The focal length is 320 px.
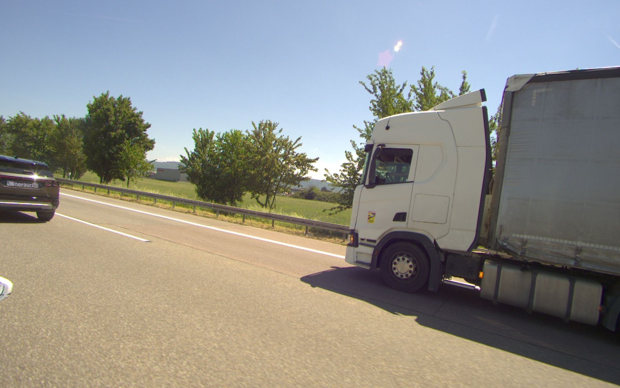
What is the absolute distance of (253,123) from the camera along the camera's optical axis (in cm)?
2302

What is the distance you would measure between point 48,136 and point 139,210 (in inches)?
1638

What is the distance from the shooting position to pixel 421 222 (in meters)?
6.28

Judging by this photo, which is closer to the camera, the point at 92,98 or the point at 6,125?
the point at 92,98

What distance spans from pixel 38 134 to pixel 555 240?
186 ft

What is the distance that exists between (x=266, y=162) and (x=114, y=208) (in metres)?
9.09

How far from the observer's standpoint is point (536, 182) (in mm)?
5378

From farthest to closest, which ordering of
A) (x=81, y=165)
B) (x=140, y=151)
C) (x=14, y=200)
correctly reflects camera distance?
(x=81, y=165) > (x=140, y=151) > (x=14, y=200)

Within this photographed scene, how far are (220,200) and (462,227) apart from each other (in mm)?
21004

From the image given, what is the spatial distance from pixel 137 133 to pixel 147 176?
461cm

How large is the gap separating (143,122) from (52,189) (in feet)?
102

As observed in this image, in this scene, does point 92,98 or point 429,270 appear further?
point 92,98

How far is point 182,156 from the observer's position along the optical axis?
1027 inches

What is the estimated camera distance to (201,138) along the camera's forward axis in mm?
26845

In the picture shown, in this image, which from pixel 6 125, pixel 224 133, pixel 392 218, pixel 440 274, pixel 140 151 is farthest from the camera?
pixel 6 125

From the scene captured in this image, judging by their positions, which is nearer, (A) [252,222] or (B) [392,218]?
(B) [392,218]

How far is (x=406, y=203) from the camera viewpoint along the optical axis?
646 centimetres

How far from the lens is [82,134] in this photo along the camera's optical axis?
114ft

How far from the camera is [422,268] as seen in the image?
6.22 m

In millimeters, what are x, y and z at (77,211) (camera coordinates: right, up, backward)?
(-8975, -343, -12220)

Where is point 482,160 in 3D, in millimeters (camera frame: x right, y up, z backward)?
(3125, 748, -5823)

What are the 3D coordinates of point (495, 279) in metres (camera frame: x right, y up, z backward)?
(3.19, -1.28, -5.53)

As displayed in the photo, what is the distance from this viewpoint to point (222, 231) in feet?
40.9
